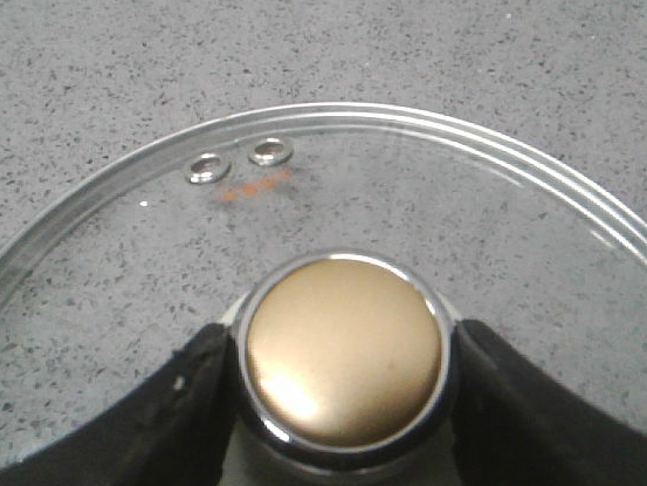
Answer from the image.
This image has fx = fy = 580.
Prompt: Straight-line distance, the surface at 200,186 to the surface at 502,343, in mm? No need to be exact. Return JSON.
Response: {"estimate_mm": 146}

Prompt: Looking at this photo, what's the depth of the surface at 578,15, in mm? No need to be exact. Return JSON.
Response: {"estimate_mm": 276}

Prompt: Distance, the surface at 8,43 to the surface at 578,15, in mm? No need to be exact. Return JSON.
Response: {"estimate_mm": 268}

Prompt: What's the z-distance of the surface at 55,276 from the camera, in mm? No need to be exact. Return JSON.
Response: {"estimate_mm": 198}

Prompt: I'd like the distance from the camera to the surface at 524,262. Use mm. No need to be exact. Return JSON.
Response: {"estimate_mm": 200}

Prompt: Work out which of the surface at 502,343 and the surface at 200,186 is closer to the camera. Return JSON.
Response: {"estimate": "surface at 502,343"}

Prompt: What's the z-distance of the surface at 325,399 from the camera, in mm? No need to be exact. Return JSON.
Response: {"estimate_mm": 103}

